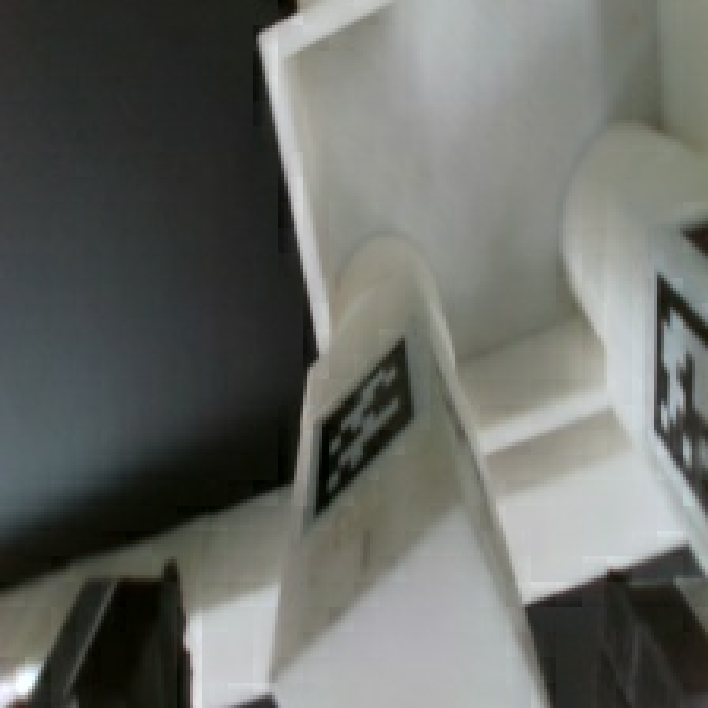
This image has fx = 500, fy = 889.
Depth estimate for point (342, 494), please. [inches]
3.3 in

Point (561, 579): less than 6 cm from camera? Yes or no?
no

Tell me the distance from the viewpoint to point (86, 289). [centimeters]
15.0 cm

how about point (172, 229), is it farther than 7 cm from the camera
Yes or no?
yes

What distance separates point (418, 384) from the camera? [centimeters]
8.8 cm

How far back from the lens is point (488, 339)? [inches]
6.0 in

